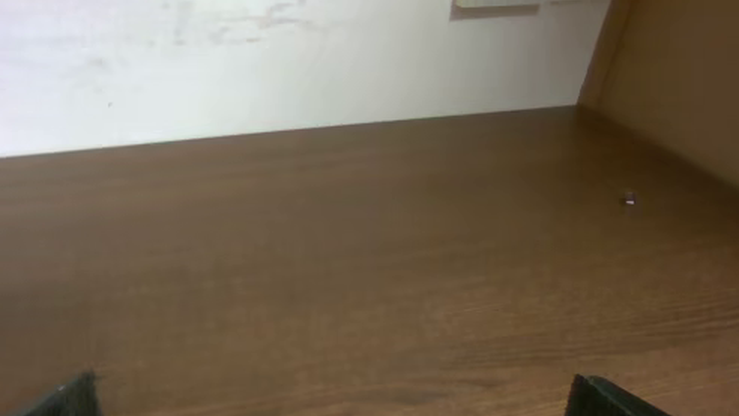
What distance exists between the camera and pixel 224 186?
502 millimetres

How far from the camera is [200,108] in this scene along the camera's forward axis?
1.916 ft

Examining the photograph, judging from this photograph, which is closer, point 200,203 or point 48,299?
point 48,299

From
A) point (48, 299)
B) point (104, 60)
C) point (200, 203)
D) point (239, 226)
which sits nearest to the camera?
point (48, 299)

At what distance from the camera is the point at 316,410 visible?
0.282 meters

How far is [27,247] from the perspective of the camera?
1.313 feet

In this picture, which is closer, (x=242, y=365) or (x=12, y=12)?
(x=242, y=365)

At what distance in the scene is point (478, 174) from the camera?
1.796 feet

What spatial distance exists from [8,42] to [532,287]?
1.848ft

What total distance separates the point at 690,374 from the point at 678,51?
1.493 ft

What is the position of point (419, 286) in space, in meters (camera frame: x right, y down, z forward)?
(0.039, 0.061, 0.383)

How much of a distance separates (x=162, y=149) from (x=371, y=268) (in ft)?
1.068

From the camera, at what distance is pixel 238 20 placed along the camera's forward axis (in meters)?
0.546

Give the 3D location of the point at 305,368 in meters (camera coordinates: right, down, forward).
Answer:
(-0.041, 0.103, 0.309)

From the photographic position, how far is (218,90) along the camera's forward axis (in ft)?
1.904

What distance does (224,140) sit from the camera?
1.960 ft

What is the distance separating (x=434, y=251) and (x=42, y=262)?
1.081ft

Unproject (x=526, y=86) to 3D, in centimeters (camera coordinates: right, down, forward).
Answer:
(22.3, -17.3, 71.4)

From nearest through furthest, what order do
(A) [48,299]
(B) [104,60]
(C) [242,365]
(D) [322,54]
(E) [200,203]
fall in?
(C) [242,365], (A) [48,299], (E) [200,203], (B) [104,60], (D) [322,54]

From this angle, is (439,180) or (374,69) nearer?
(439,180)

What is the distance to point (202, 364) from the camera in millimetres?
306

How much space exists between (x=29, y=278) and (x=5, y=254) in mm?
49

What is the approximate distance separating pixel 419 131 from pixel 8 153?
1.638ft
